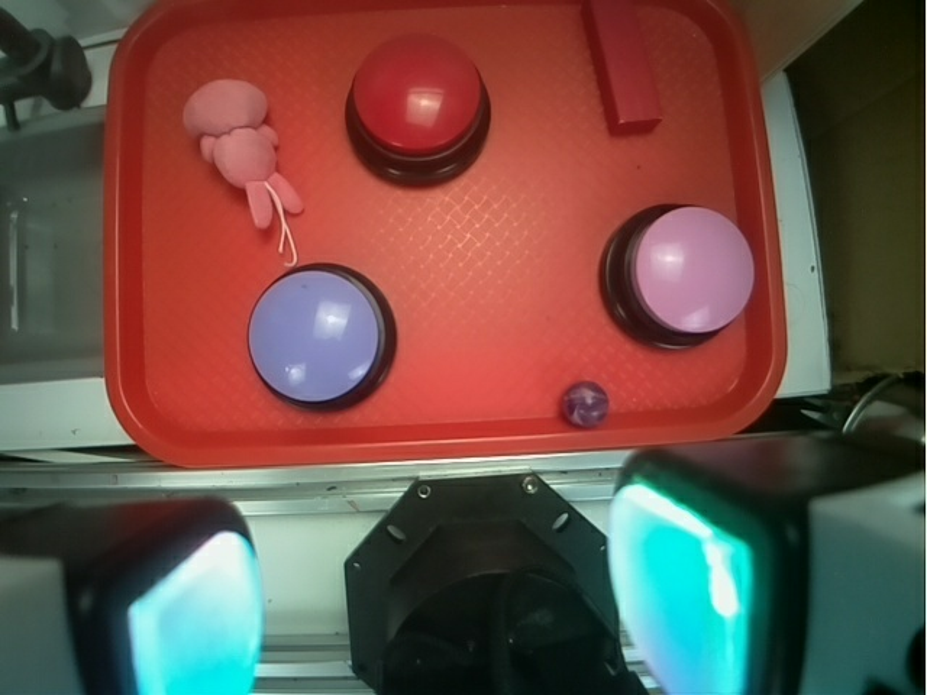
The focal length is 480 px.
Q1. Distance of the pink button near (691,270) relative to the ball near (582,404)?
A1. about 9.6cm

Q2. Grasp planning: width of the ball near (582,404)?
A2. about 2.7cm

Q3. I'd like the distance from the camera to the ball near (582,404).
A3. about 27.1cm

